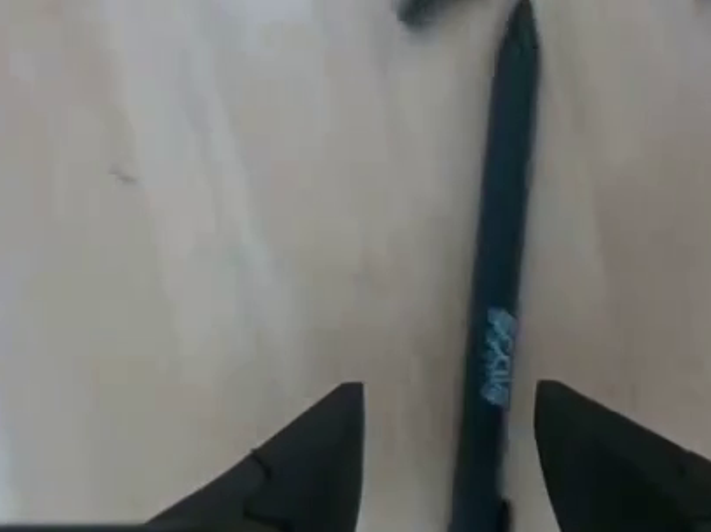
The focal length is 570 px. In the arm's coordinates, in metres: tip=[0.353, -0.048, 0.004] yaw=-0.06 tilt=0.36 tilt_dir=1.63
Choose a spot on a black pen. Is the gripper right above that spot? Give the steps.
Black pen: at (490, 358)
Where the gripper would land: (451, 402)
Error right in the image ≈ 0.007 m
Error up in the image ≈ 0.009 m
Image right, in the arm's axes = (cos(yaw), sin(yaw)) = (cos(-0.06), sin(-0.06)) = (0.998, -0.060)
Image up, in the arm's axes = (-sin(yaw), cos(yaw)) = (0.060, 0.998)
Move = error right · image right + error up · image up = 0.007 · (0.998, -0.060) + 0.009 · (0.060, 0.998) = (0.008, 0.009) m
Target = tip + move = (0.353, -0.048) + (0.008, 0.009) = (0.361, -0.039) m
Distance to move = √(0.008² + 0.009²) = 0.012 m
Lined up (within 0.02 m)? 0.012 < 0.02, so yes
